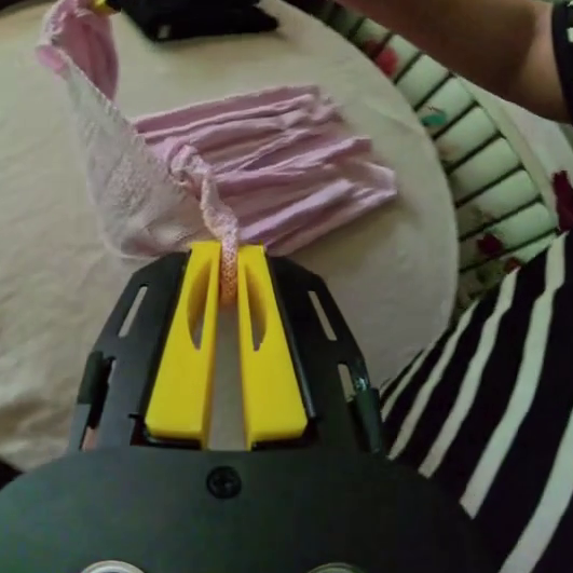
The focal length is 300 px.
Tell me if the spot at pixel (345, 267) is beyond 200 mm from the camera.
Yes
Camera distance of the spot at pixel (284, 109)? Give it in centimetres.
43.2 cm
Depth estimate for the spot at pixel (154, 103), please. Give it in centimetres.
35.4 cm
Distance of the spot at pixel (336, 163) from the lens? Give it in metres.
0.443 m
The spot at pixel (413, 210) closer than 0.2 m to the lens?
No
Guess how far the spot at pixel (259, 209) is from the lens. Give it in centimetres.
36.3 cm
